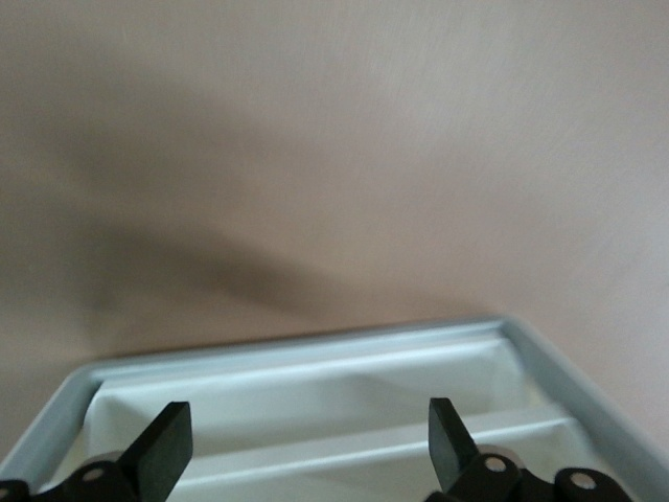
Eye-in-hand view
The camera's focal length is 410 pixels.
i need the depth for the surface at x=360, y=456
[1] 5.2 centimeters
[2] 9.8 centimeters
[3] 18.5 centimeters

3

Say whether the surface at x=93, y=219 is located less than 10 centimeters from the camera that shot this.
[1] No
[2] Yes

1

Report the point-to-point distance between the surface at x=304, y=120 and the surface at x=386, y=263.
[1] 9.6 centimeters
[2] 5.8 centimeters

1

